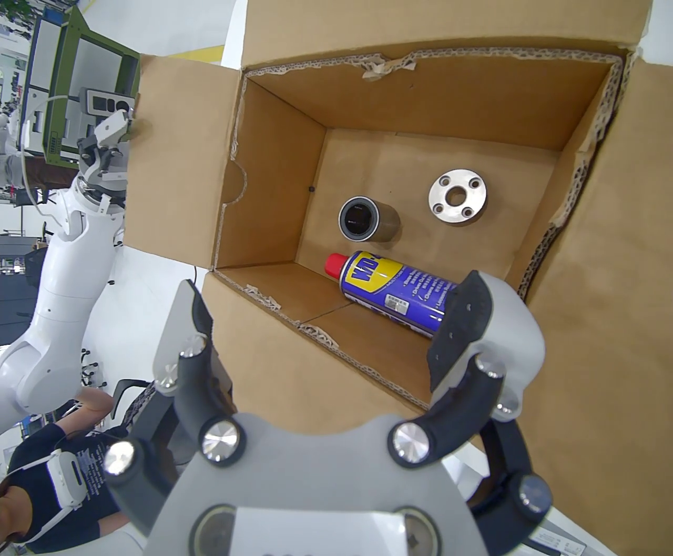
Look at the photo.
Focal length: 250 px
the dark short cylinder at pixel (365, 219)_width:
5 cm
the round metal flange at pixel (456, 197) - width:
6 cm
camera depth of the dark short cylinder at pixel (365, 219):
30 cm
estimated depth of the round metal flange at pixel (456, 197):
28 cm
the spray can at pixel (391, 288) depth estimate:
28 cm
